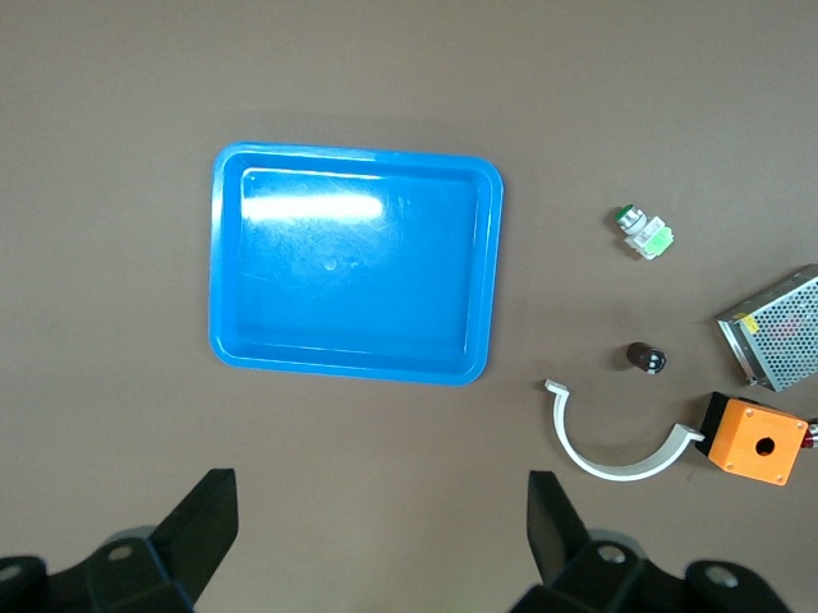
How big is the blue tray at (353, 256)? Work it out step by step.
True span ≈ 33.1 cm
Edge pixels: (211, 251), (494, 273)
Span in pixels = √((494 - 211)² + (273 - 251)²) = 284 px
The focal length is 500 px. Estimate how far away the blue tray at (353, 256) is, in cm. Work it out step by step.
Distance = focal length · true span / span in pixels = 500 · 33.1 / 284 = 58.3 cm
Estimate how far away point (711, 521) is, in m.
0.626
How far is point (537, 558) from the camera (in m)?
0.139
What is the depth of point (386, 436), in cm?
62.8
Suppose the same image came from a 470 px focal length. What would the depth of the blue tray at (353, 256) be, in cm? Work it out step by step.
Distance = focal length · true span / span in pixels = 470 · 33.1 / 284 = 54.8 cm
